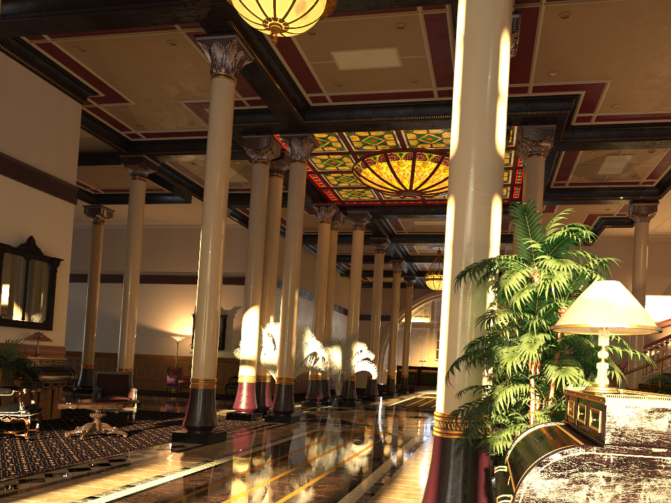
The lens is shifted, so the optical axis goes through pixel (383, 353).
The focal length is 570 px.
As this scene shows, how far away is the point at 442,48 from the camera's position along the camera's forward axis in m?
8.88

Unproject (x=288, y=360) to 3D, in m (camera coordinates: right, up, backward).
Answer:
(-1.86, -0.15, -11.59)

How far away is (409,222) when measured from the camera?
1941cm

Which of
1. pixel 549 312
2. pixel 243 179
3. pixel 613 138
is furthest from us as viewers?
pixel 243 179

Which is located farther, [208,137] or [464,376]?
[208,137]

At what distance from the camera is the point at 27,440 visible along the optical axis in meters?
7.63

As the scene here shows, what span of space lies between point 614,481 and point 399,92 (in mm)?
10021

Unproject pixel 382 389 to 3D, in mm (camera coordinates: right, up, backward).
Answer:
(133, -1933, -30235)

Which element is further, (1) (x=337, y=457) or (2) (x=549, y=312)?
(1) (x=337, y=457)

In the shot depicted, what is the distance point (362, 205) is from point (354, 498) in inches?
534

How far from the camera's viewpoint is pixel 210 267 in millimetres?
8249

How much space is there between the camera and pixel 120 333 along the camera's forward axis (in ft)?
43.4

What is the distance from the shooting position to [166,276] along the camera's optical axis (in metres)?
21.4

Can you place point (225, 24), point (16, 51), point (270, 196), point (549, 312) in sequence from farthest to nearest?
point (270, 196) > point (16, 51) > point (225, 24) > point (549, 312)

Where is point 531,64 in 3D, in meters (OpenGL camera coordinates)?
(2.38, 4.67, -9.22)

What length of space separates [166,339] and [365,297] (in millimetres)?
14682

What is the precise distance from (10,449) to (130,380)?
149 inches

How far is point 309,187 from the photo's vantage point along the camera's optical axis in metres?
15.7

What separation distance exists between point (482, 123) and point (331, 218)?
1362 centimetres

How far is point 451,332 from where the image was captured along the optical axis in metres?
3.52

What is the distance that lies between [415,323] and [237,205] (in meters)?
17.3

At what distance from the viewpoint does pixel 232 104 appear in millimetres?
8454

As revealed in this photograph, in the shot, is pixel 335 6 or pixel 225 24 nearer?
pixel 335 6
